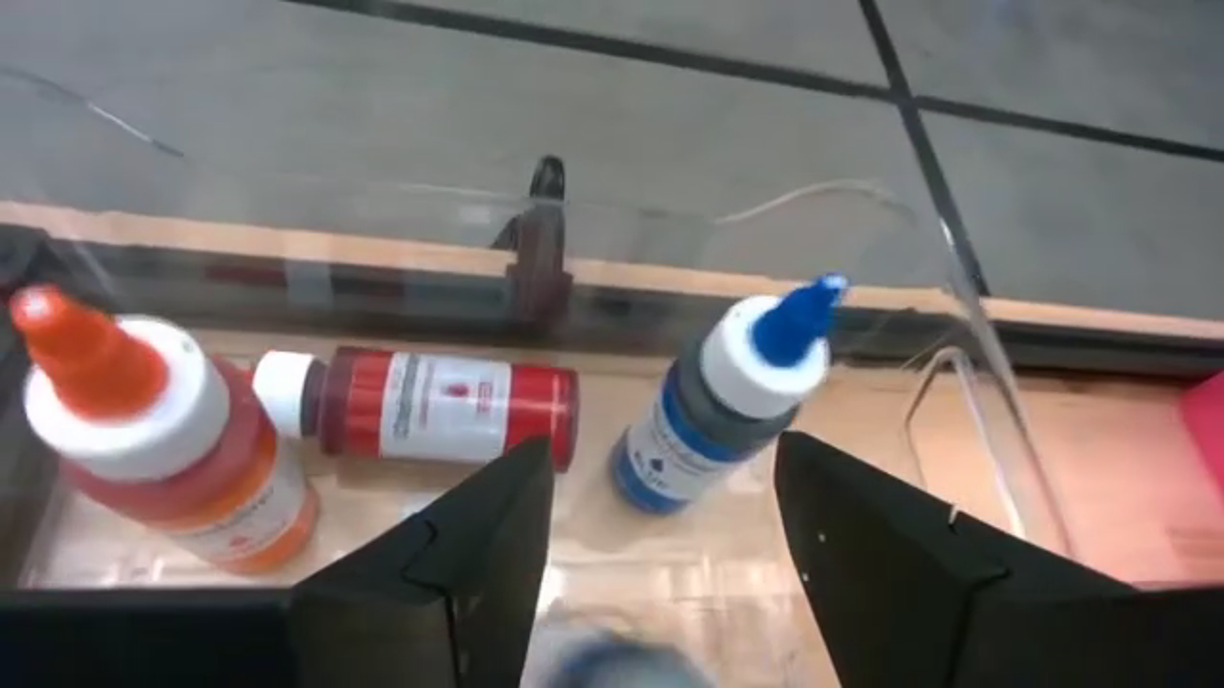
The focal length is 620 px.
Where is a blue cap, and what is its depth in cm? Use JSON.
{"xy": [792, 325], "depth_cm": 14.1}
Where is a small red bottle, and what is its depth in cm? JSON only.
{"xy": [389, 404], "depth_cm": 18.9}
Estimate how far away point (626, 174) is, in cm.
156.4
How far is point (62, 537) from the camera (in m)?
0.178
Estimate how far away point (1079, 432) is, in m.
0.298
